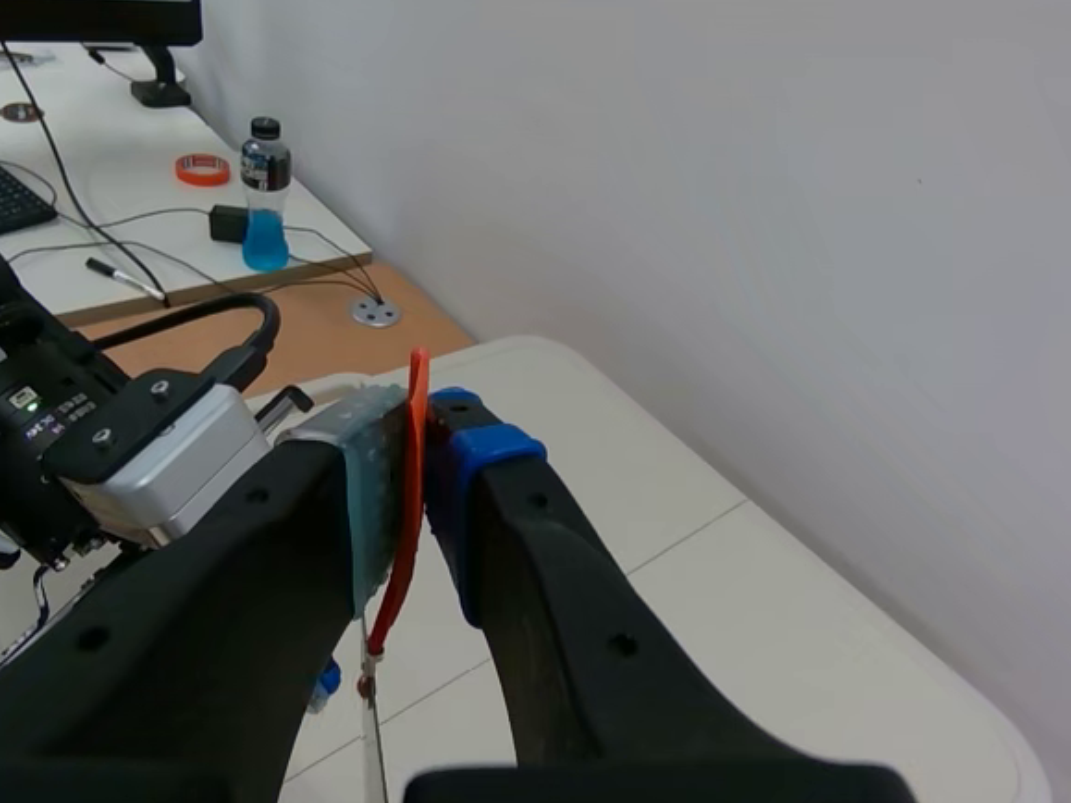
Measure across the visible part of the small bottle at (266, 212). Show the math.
True span ~ 22.6 cm
Opposite edges: (266, 117), (266, 271)
Apparent span = 271 - 117 = 154 px
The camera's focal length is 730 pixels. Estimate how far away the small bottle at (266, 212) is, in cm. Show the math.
Depth = focal length * true span / apparent span = 730 * 22.6 / 154 = 107.1 cm
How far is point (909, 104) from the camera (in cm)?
55.2
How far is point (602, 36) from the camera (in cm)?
74.5
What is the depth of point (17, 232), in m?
1.048
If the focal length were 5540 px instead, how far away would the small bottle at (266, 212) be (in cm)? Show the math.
Depth = focal length * true span / apparent span = 5540 * 22.6 / 154 = 813.0 cm
